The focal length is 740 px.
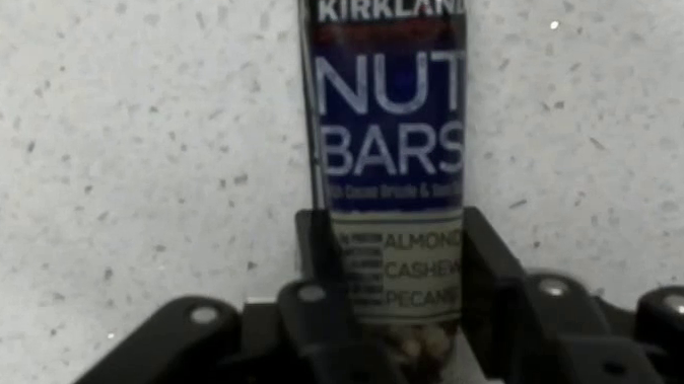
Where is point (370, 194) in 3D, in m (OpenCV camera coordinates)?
(0.005, 0.000, 0.152)

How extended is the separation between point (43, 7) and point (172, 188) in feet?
0.170

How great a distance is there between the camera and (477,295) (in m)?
0.151

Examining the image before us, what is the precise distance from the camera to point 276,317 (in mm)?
127

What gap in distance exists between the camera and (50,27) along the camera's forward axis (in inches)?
6.51

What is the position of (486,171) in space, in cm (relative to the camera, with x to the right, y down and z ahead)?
(3.3, -0.5, 17.5)

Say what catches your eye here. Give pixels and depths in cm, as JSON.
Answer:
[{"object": "candy bar", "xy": [390, 114], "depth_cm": 14.8}]

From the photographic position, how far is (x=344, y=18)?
144 mm

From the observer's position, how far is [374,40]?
14.5cm

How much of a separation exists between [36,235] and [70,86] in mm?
39

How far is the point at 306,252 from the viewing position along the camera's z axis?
0.143 meters

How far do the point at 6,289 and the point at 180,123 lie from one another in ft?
0.207

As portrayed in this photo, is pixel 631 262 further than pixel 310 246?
Yes

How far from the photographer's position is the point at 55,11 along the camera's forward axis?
0.540 feet

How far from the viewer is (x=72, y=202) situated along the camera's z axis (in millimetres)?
175

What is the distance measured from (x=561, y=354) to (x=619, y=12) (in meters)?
0.092

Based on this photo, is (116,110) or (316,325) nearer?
(316,325)

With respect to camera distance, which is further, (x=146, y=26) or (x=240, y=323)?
(x=146, y=26)
